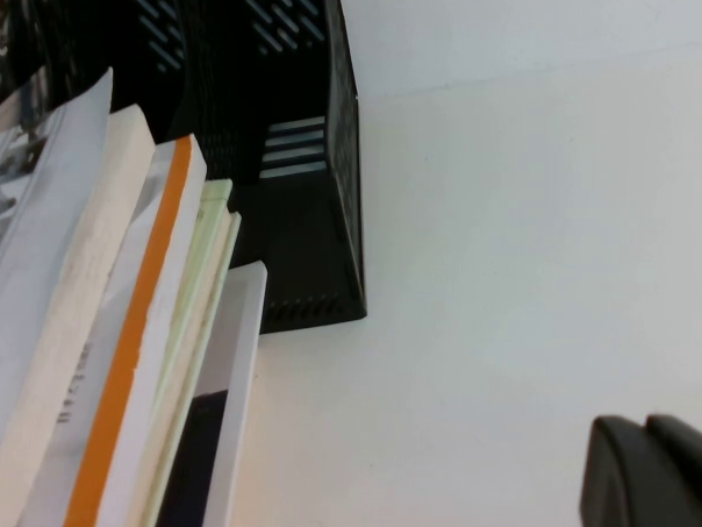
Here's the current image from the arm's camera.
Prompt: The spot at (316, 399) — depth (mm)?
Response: The spot at (316, 399) appears at a camera distance of 330 mm.

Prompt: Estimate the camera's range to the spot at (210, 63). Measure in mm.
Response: The spot at (210, 63) appears at a camera distance of 438 mm.

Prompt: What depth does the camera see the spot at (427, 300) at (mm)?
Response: Looking through the camera, the spot at (427, 300) is about 368 mm away.

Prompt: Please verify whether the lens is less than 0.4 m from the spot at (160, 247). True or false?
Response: true

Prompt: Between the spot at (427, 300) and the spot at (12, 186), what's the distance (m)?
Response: The direct distance between the spot at (427, 300) and the spot at (12, 186) works out to 0.200 m.

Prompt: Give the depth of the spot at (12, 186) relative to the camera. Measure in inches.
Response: In camera coordinates, the spot at (12, 186) has a depth of 10.7 in.

